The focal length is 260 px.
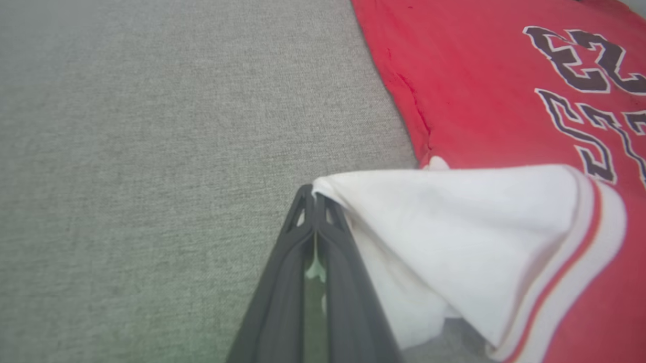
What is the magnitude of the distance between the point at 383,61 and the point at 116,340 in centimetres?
19.7

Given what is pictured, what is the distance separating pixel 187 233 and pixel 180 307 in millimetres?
29

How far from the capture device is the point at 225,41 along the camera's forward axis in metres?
0.177

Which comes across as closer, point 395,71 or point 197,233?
point 197,233

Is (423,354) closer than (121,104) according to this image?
Yes

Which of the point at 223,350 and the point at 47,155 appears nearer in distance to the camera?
the point at 223,350

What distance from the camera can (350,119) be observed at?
144 millimetres

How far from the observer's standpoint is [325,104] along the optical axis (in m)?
0.149

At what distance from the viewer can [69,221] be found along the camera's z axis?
0.110 meters

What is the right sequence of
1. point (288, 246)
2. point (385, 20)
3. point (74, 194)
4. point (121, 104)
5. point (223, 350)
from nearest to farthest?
point (288, 246), point (223, 350), point (74, 194), point (121, 104), point (385, 20)

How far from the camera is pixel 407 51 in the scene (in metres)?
0.177

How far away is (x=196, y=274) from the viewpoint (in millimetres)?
103

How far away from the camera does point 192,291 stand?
0.100 metres

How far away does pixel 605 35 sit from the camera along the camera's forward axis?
8.48 inches

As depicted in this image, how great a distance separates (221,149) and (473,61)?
0.597 feet

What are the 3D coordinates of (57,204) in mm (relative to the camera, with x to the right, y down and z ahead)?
(-121, 11, 113)

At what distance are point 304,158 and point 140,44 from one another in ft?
0.495

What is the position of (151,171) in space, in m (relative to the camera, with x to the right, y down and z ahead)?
(-0.083, -0.005, 0.123)

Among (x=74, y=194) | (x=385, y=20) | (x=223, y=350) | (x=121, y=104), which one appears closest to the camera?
(x=223, y=350)

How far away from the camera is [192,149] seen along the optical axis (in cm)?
12.9

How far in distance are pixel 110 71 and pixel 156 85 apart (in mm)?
37

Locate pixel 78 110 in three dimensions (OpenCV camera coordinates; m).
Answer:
(-0.139, -0.040, 0.140)

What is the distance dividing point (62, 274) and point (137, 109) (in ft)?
0.290
